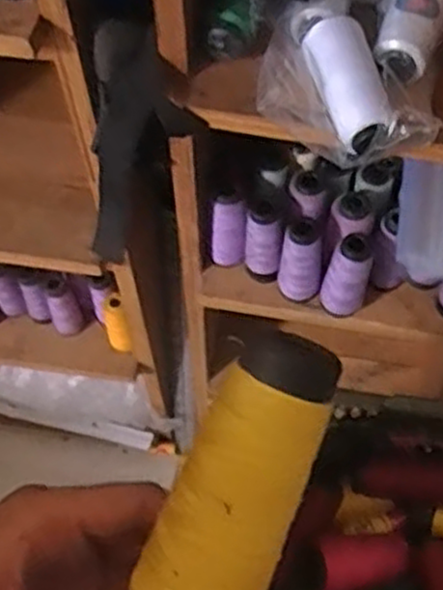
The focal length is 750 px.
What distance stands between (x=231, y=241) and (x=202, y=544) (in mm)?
594

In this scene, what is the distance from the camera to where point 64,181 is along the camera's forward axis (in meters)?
0.940

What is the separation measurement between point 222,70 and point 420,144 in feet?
0.570

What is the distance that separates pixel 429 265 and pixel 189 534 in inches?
21.61

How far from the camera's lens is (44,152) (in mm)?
951

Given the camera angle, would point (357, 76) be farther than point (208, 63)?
No

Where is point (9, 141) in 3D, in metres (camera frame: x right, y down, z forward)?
(-0.262, -0.190, 0.953)

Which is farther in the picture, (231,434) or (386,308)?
(386,308)

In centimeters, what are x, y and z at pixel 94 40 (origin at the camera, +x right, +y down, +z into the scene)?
(-10.4, -21.0, 63.0)

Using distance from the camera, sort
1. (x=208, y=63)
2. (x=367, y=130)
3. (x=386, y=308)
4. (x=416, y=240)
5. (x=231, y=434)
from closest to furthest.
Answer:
1. (x=231, y=434)
2. (x=367, y=130)
3. (x=208, y=63)
4. (x=416, y=240)
5. (x=386, y=308)

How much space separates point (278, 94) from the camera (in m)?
0.553

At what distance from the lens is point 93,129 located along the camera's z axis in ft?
2.275

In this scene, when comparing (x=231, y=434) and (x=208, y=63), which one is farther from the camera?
(x=208, y=63)

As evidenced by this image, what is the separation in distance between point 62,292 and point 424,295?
505 millimetres

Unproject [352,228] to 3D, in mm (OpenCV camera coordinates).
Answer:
(135, -68, 762)

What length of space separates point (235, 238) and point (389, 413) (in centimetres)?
27.5

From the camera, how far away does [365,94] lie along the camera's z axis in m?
0.555

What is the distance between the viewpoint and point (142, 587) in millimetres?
240

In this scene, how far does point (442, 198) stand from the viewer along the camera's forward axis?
0.723m

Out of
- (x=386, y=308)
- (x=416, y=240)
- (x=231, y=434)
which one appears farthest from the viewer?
(x=386, y=308)

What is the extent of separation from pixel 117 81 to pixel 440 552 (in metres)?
0.494

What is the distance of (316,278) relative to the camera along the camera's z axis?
820mm

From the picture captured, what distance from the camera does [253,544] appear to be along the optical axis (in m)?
0.229
